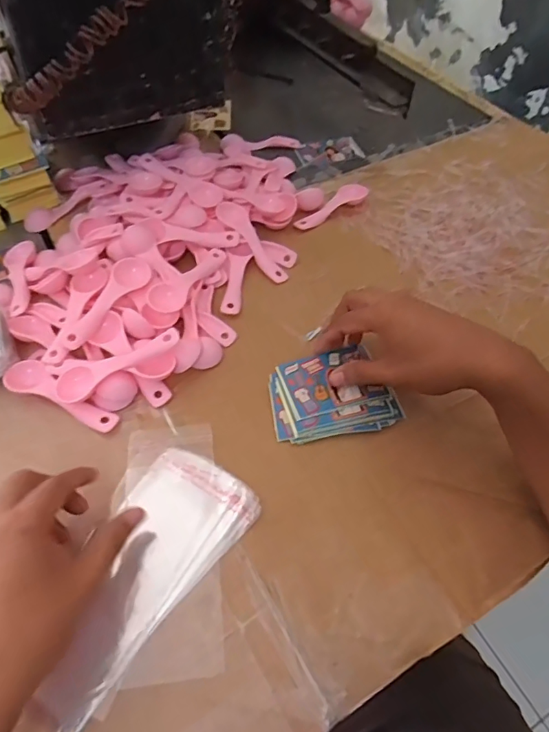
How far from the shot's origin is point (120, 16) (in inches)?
17.01

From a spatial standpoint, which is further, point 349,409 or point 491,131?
point 491,131

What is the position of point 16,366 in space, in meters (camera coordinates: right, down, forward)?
(-0.232, 0.000, 0.444)

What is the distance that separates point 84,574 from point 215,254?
342 mm

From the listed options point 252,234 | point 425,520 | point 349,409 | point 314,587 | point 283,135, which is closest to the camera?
point 314,587

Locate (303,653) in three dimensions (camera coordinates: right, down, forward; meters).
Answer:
(0.019, 0.193, 0.331)

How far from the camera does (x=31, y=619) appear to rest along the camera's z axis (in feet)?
0.86

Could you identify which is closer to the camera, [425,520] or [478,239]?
[425,520]

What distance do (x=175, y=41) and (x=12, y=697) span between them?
557 mm

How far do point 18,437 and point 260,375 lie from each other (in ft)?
0.70

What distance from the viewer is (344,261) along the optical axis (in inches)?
21.70

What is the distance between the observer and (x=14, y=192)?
0.56 meters

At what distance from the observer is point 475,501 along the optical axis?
40.9 cm

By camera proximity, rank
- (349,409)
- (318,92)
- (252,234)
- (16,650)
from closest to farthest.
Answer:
1. (16,650)
2. (349,409)
3. (252,234)
4. (318,92)

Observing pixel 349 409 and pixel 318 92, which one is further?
pixel 318 92

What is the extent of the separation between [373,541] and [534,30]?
129.2 cm

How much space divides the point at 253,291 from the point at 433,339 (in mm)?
211

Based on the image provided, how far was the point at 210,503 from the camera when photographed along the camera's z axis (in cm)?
38.4

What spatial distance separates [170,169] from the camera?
0.57m

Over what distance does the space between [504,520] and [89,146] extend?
2.264ft

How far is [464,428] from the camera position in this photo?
43.4 centimetres

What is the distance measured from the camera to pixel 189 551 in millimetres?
366

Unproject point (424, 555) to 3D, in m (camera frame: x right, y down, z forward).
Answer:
(0.115, 0.145, 0.378)
